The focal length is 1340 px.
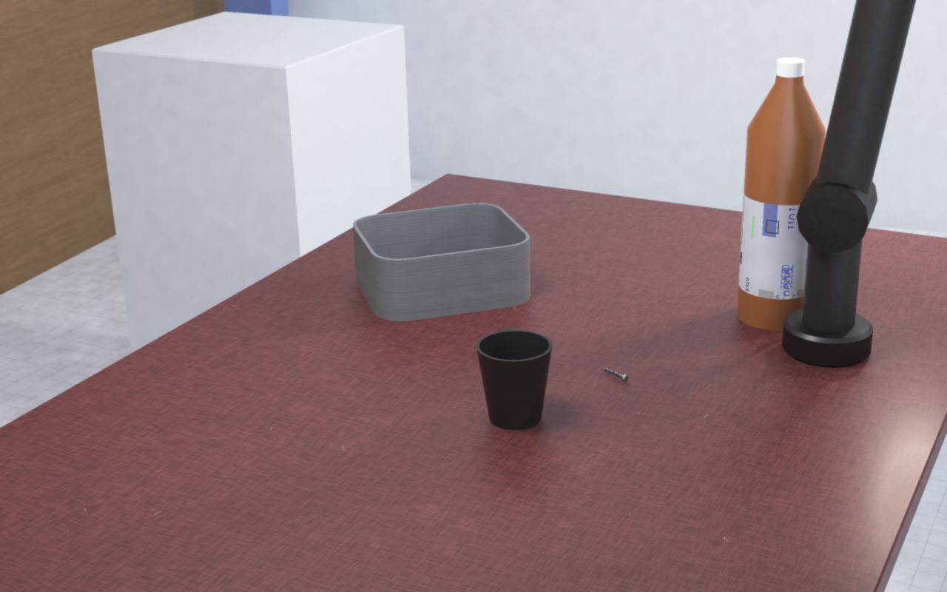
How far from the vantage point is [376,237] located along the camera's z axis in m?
1.766

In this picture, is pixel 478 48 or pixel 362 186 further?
pixel 478 48

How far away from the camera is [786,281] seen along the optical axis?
1.551m

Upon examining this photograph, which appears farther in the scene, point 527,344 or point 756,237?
point 756,237

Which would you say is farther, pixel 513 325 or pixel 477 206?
pixel 477 206

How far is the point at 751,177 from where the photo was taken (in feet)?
5.027

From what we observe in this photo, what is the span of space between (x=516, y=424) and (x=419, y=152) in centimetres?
355.5

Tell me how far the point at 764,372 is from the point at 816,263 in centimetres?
13.2

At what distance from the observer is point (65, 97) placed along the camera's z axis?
4087 millimetres

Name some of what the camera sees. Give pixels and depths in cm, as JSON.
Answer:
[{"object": "cup", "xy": [516, 378], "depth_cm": 132.9}, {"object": "bin", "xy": [442, 273], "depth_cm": 161.9}]

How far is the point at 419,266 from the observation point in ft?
5.273

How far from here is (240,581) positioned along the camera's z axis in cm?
112.3

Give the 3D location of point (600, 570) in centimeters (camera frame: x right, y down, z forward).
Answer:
(10.7, 23.1, 112.4)

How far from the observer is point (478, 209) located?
179.2 centimetres

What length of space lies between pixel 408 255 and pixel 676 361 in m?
0.444

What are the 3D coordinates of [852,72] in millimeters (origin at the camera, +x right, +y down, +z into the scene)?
(389, -230, 1374)

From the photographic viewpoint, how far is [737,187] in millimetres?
4432

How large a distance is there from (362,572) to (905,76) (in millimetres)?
3412
